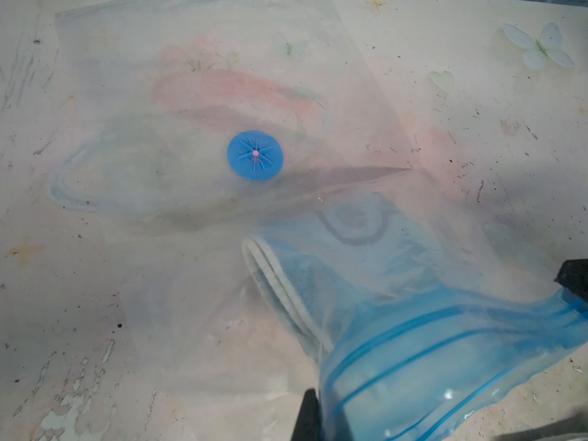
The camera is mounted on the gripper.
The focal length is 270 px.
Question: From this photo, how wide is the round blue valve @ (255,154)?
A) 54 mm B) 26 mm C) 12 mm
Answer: A

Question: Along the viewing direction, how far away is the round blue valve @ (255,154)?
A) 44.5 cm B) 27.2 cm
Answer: B

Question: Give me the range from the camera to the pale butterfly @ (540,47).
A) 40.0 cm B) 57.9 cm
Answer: A

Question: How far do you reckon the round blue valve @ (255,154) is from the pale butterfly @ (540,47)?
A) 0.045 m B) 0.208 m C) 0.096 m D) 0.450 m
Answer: D

